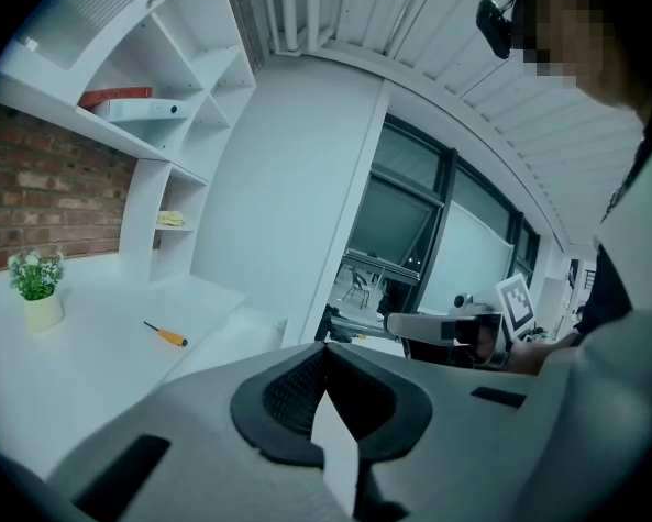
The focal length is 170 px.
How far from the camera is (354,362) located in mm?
75

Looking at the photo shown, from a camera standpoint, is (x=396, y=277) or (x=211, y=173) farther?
(x=396, y=277)

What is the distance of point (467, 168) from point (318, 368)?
2534mm

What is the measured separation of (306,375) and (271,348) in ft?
2.27

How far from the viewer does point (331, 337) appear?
131.3 cm

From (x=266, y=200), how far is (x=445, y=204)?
1.66 m

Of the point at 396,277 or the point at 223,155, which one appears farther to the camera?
the point at 396,277

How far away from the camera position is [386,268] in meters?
1.46

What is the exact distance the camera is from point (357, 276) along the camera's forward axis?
1597mm

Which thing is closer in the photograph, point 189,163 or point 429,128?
point 189,163

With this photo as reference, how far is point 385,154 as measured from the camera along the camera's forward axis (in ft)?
4.86

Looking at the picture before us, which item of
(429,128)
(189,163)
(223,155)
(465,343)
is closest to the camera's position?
(465,343)

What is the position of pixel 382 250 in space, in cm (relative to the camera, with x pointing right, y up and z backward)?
(55.2, 10.8, -159.3)

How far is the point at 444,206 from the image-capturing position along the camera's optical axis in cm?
143.1

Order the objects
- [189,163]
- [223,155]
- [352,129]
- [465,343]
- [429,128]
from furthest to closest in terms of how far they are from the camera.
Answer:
[429,128]
[352,129]
[223,155]
[189,163]
[465,343]

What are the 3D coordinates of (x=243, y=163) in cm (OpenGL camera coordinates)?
(-54.5, 65.3, -94.3)

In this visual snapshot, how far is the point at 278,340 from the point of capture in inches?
28.60

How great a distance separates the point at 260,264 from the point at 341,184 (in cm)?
76.6

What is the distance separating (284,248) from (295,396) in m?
1.04

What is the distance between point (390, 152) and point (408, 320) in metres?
1.88

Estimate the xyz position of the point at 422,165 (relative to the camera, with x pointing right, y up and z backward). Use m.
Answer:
(1.084, 1.068, -1.564)

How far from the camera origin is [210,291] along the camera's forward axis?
27.24 inches

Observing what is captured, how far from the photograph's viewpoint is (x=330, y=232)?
3.609 feet
